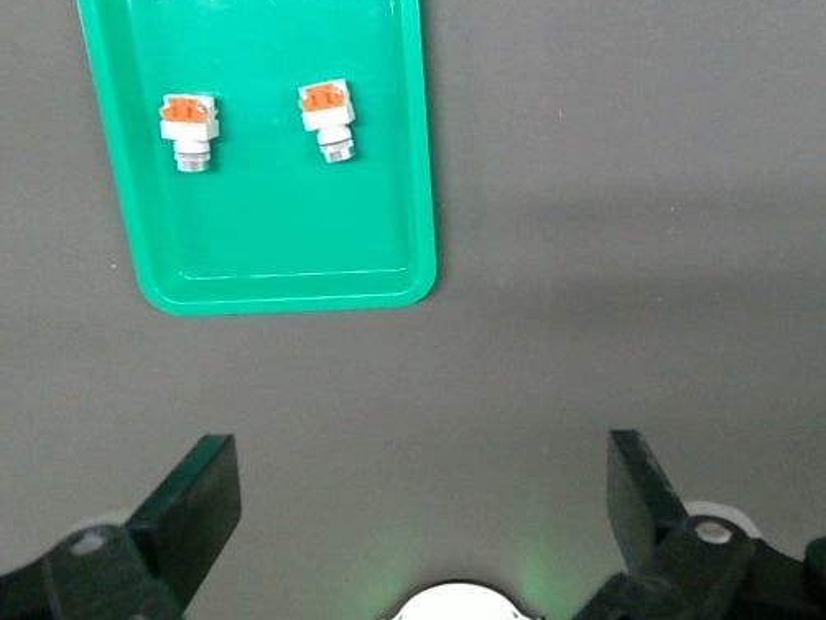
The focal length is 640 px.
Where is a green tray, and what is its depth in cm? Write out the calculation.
Pixel: (242, 0)
Edge pixels: (102, 116), (423, 95)
Size in the image = sqrt((423 - 102)^2 + (116 - 95)^2) = 322 px
Real size ≈ 26.3 cm
Depth = focal length * real size / size in the image = 640 * 26.3 / 322 = 52.3 cm
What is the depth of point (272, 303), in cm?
56.5
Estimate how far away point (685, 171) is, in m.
0.553
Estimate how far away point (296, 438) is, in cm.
63.5
